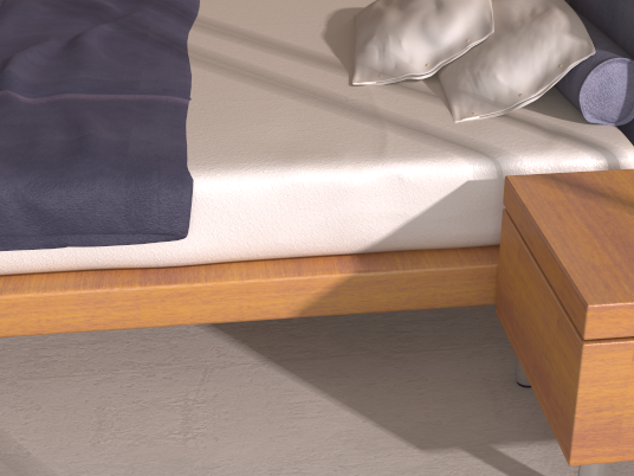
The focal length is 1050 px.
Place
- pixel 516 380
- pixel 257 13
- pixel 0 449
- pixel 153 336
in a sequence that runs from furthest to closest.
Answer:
pixel 257 13 → pixel 153 336 → pixel 516 380 → pixel 0 449

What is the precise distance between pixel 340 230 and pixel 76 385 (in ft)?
2.65

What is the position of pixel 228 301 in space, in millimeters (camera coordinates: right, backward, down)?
(-222, -2656, 160)

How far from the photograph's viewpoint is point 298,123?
2.86 m

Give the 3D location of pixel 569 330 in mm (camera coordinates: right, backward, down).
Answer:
(508, -2095, 187)

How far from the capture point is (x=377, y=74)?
3.18 meters

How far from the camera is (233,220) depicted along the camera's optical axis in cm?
263

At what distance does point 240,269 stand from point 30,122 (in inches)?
27.5

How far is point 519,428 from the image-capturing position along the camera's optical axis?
8.41ft

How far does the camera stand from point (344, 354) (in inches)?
113

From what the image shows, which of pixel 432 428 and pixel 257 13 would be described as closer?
pixel 432 428

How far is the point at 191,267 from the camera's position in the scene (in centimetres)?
269

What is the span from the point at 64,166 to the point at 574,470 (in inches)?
55.6

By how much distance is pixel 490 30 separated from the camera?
3071 millimetres

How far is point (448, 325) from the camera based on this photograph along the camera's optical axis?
2997mm

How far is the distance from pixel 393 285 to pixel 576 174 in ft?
1.76

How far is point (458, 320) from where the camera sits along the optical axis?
3020 mm

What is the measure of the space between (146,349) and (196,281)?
1.29ft

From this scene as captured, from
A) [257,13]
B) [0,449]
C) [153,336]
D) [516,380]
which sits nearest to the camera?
[0,449]

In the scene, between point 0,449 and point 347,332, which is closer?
point 0,449

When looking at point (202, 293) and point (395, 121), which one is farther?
point (395, 121)

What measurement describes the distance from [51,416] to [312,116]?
3.46 ft

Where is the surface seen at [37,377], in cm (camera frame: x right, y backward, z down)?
(-74, -281, 37)
